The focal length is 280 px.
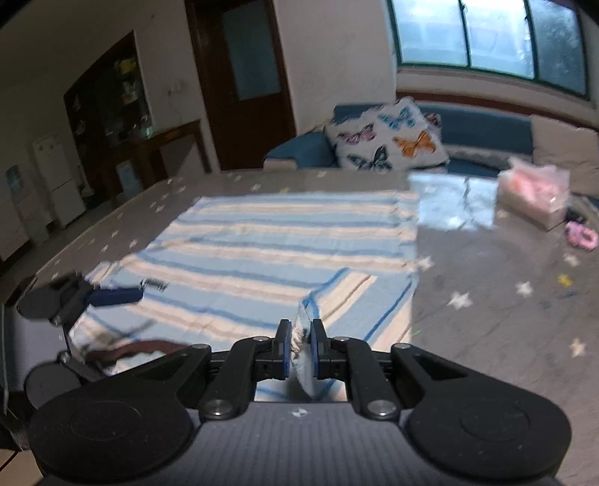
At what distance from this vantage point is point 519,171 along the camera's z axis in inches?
13.41

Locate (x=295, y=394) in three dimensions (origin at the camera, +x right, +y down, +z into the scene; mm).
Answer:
(-2, 95, 180)

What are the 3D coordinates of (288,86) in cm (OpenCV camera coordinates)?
(-7.8, -134.4, 185.9)

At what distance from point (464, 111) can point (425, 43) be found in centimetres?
108.1

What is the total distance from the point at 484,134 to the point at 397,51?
1232 mm

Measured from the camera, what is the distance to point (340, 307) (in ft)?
0.821

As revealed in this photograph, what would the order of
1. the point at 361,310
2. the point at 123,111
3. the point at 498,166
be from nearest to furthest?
1. the point at 361,310
2. the point at 498,166
3. the point at 123,111

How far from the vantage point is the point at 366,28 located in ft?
4.539

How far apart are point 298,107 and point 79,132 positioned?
4017 millimetres

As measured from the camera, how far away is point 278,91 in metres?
2.179

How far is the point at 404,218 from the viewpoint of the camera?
0.383 meters

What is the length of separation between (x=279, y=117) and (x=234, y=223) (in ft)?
6.936

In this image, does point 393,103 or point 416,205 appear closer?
point 416,205

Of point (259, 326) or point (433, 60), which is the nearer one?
point (259, 326)

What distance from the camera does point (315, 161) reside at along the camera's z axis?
147.1 cm

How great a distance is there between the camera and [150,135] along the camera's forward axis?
2105mm

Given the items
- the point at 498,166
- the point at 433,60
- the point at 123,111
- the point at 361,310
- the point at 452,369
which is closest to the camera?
the point at 452,369

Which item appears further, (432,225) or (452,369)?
(432,225)

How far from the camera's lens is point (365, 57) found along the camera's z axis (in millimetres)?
1532

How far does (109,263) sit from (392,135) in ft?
4.793

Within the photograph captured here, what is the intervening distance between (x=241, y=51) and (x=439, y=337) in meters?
2.836

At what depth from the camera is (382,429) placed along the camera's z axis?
0.048 m

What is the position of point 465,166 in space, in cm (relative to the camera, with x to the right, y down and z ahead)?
(101.7, -56.8, 140.7)
